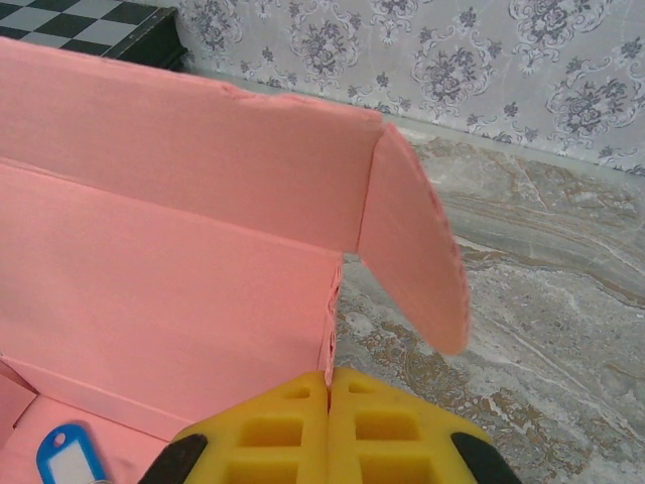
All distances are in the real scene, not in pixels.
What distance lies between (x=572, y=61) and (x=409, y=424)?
0.332m

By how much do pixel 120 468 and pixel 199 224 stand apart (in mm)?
155

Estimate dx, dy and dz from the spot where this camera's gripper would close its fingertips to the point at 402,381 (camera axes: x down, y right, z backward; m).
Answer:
(0.039, 0.041, -0.118)

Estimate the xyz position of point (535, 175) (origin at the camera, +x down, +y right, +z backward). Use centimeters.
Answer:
(-5.3, 16.9, -31.2)

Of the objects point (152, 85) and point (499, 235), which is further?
point (499, 235)

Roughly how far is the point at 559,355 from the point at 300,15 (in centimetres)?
32.8

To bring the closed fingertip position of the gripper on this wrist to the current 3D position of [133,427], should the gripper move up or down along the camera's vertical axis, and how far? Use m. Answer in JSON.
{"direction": "down", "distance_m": 0.053}

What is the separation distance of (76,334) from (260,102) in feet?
0.407

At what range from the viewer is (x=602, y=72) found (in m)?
0.295

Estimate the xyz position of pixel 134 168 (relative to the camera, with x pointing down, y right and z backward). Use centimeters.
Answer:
(-1.6, -4.1, -8.5)

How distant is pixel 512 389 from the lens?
210 millimetres

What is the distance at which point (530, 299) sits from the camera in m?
0.244

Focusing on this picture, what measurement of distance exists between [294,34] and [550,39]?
0.211m

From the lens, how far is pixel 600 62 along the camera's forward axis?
291 mm

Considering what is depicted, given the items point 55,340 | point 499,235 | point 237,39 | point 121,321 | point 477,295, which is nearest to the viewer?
point 121,321

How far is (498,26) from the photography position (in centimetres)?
29.7

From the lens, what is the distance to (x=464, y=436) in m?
0.062

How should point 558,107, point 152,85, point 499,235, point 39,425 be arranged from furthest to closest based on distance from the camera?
point 558,107, point 499,235, point 39,425, point 152,85

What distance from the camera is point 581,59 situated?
0.966 ft

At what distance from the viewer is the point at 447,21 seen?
30.6 cm

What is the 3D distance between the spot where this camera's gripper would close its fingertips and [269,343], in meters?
0.027

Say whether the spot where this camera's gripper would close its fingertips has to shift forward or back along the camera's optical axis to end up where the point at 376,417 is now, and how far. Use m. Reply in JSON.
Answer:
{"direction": "back", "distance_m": 0.022}

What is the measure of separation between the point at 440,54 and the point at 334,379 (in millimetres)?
321

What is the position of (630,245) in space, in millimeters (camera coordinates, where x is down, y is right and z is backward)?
(2, 214, -272)

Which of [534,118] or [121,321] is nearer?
[121,321]

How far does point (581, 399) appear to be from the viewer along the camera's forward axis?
208 mm

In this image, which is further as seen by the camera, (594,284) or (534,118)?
(534,118)
